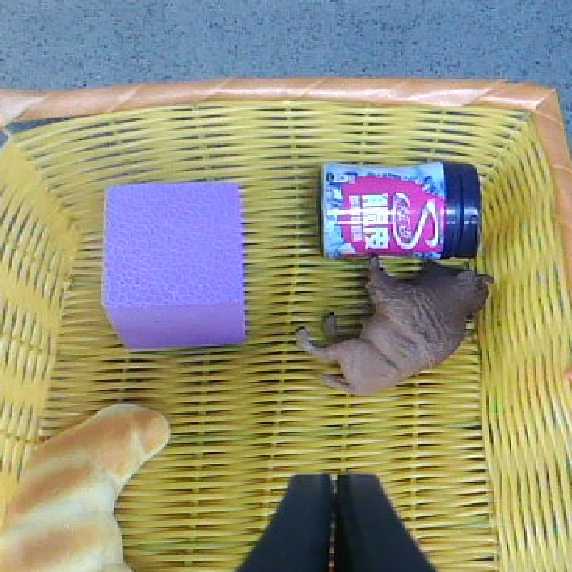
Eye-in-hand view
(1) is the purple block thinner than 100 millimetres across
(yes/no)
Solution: Yes
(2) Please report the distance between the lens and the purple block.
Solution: 341 millimetres
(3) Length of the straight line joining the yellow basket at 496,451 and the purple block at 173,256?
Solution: 174 millimetres
